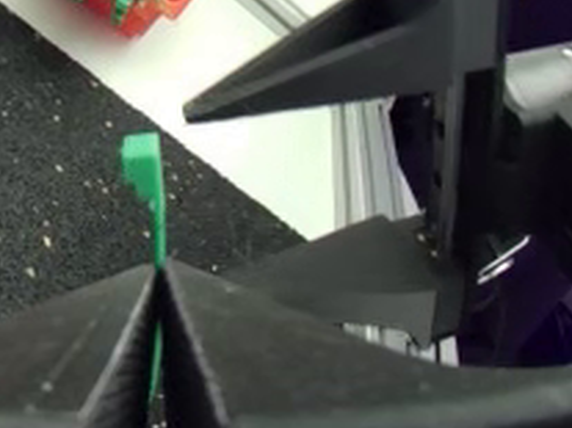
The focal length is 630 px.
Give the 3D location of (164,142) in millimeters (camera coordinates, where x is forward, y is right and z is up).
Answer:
(481, -95, 56)

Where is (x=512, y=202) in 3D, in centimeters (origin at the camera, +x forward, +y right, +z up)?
(19.3, 7.3, 0.1)

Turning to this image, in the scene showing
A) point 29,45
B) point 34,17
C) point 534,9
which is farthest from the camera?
point 534,9

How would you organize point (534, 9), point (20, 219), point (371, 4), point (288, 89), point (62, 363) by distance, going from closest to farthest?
point (62, 363), point (288, 89), point (371, 4), point (20, 219), point (534, 9)

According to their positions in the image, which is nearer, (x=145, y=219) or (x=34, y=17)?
(x=145, y=219)

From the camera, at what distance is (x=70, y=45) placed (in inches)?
18.50

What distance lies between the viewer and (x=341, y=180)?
68.1 centimetres

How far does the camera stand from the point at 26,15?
445 mm

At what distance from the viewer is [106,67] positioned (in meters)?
0.49

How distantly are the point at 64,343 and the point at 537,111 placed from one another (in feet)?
0.53

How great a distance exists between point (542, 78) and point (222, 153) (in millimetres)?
390

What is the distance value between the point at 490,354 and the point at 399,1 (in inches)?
53.91

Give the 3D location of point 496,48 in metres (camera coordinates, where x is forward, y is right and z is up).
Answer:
(0.174, 0.064, 0.046)

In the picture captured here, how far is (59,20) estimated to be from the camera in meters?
0.47

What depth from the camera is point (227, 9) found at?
733 millimetres

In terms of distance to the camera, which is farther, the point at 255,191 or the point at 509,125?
the point at 255,191

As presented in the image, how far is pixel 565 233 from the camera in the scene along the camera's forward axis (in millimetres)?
183

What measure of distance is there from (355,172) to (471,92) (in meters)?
0.49

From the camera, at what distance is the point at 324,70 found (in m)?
0.16

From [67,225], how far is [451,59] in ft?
0.88

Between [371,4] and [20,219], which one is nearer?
[371,4]

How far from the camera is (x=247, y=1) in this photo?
777mm

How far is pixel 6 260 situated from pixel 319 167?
41.8 cm
